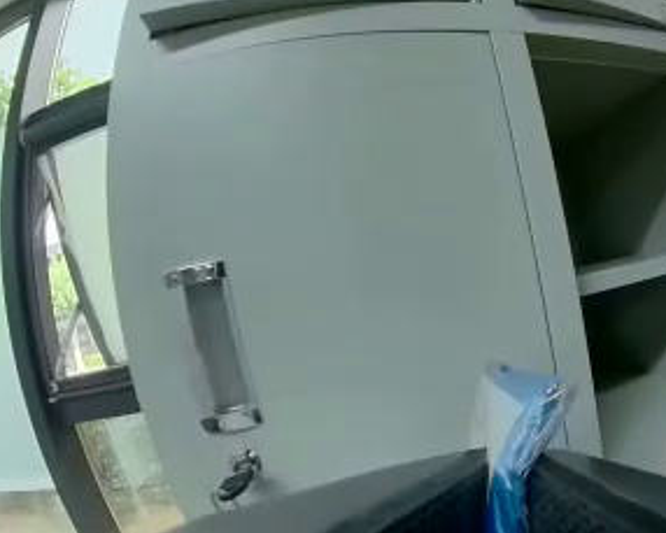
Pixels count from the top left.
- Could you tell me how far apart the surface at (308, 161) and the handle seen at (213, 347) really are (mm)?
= 133
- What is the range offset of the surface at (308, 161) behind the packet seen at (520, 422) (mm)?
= 164
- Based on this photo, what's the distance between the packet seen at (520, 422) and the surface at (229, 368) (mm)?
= 199
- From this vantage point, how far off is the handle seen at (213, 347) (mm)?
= 239
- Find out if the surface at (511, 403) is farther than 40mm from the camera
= yep
